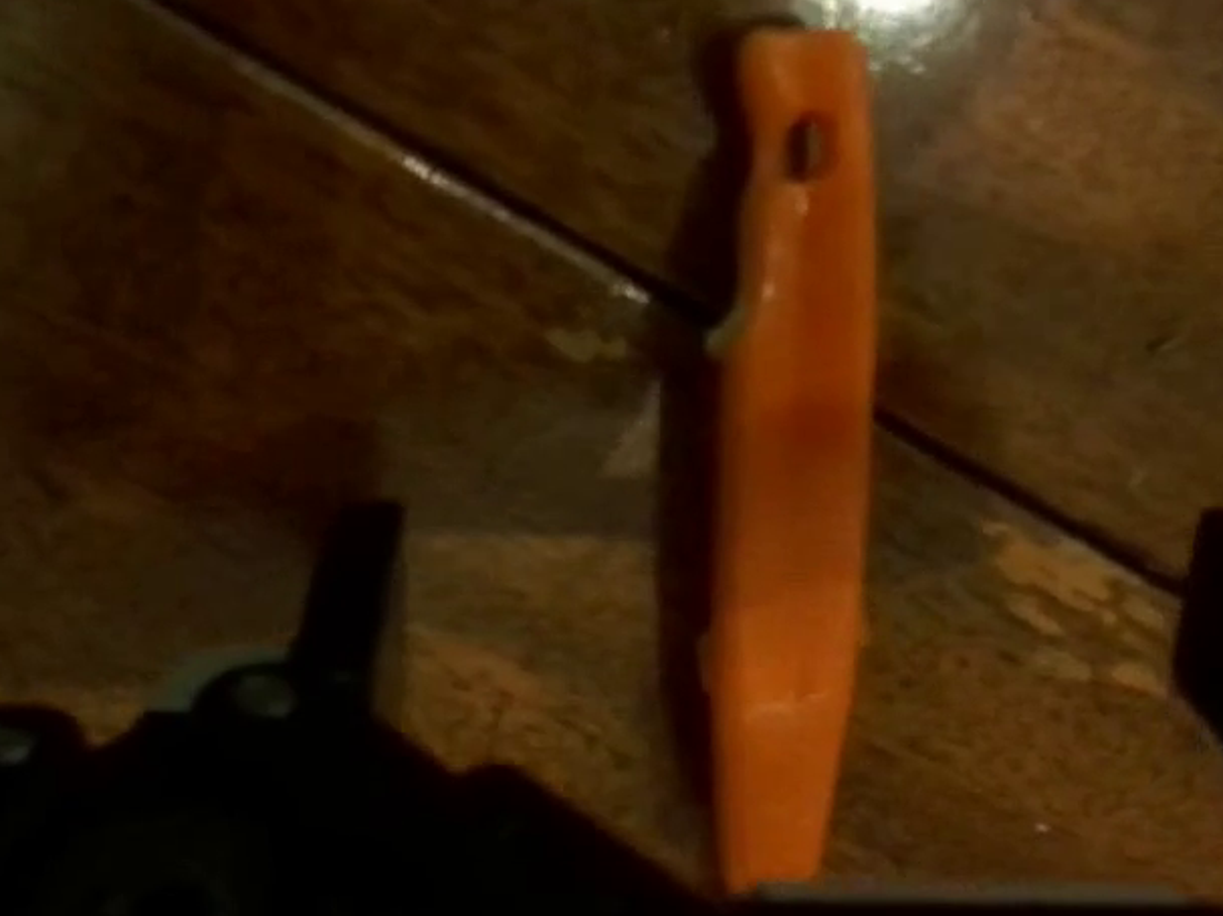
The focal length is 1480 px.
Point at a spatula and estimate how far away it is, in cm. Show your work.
Position in the image: (798, 483)
Opposite edges: (715, 458), (870, 461)
Span in the image = sqrt((870 - 715)**2 + (461 - 458)**2) = 155 px
Actual span ~ 1.7 cm
Distance from the camera = focal length * actual span / span in the image = 1480 * 1.7 / 155 = 16.2 cm
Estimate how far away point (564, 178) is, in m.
0.156
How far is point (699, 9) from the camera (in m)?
0.153
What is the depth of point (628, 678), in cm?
18.0
